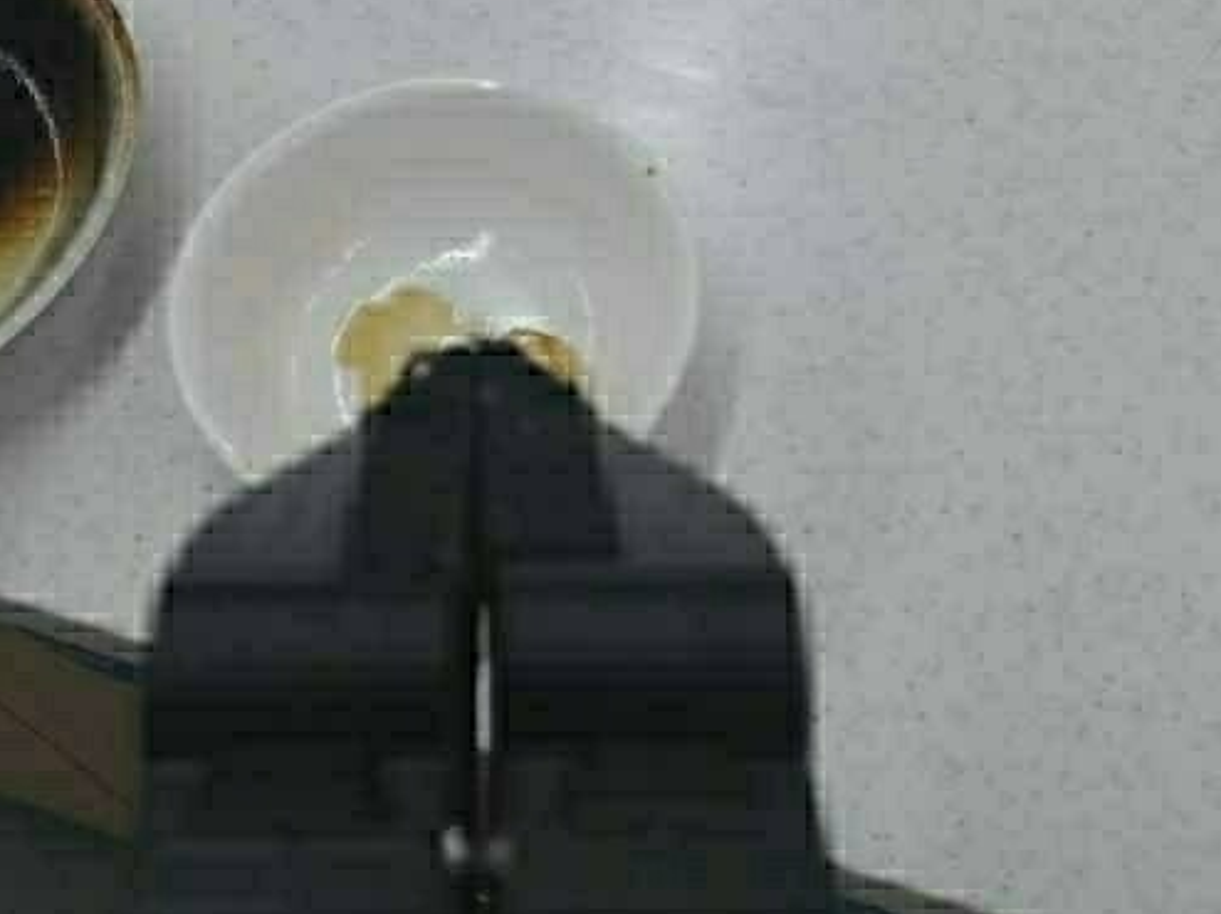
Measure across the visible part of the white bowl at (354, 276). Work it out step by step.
Real size ≈ 14.1 cm
Endpoints: (172, 297), (690, 240)
Size in pixels = √((690 - 172)² + (297 - 240)²) = 521 px
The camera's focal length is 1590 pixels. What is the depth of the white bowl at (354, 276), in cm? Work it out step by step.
Depth = focal length · real size / size in pixels = 1590 · 14.1 / 521 = 43.0 cm
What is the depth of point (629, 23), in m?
0.505
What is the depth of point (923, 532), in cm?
41.7
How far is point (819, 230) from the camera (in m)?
0.463
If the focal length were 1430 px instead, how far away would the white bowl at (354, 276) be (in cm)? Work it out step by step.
Depth = focal length · real size / size in pixels = 1430 · 14.1 / 521 = 38.7 cm
